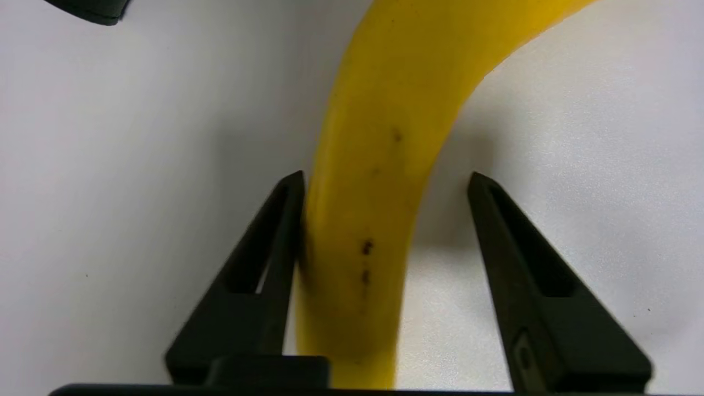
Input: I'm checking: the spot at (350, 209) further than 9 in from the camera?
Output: No
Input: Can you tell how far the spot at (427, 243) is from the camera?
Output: It's 5.3 in away.
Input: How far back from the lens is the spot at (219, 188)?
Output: It's 5.1 in away.
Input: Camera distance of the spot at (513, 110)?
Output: 4.9 in or so.
